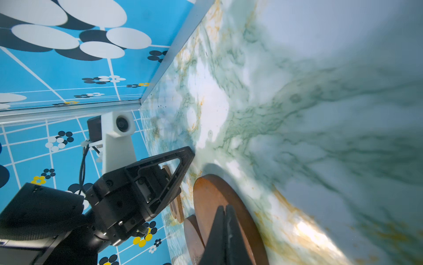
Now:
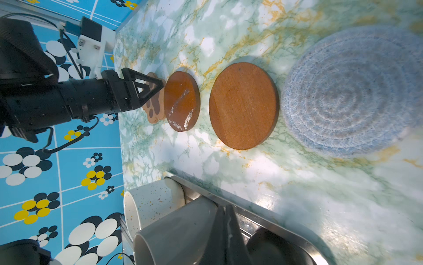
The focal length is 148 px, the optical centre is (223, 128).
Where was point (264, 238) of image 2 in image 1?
out of view
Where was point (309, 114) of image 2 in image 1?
out of view
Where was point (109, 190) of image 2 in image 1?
[157, 243]
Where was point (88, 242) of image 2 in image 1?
out of view
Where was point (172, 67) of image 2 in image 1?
hidden
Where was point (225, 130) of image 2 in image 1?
out of view
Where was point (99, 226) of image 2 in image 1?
out of view
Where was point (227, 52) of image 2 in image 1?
hidden
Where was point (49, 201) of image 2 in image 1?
[110, 263]
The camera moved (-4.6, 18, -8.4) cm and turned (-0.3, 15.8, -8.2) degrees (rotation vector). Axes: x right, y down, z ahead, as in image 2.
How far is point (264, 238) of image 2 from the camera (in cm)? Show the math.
Same point in image 1: out of view, so can't triangulate
Depth by eye ≈ 18.6 cm
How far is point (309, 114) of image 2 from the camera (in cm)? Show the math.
Same point in image 1: out of view, so can't triangulate
Depth by eye ≈ 15.1 cm
